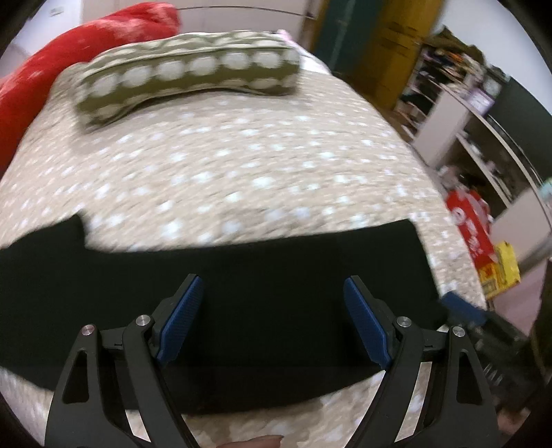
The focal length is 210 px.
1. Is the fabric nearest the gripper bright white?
No, the fabric nearest the gripper is black.
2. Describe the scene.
A black piece of fabric lies across a pale bedspread covered in light spots, with black gripper fingers in front of it. A green spotted cushion and a red one are at the far end. Cluttered shelves and some red and yellow items are off to the right.
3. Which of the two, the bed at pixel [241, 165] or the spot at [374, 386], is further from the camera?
the bed at pixel [241, 165]
